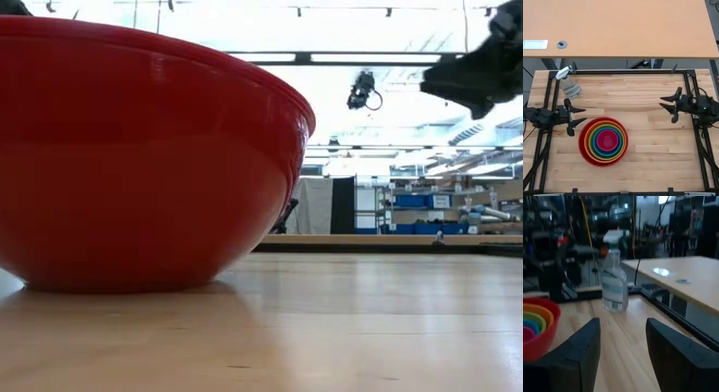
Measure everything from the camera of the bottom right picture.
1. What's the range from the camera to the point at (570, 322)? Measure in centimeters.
Maybe 57.2 centimeters.
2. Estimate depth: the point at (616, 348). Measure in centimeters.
The depth is 45.4 centimeters.
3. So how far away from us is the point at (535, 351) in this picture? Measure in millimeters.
I'd say 305 millimeters.
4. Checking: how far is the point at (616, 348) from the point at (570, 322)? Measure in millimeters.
Approximately 200 millimeters.
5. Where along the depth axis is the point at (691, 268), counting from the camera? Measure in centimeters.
I'd estimate 113.9 centimeters.
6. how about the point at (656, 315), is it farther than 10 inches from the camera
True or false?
true
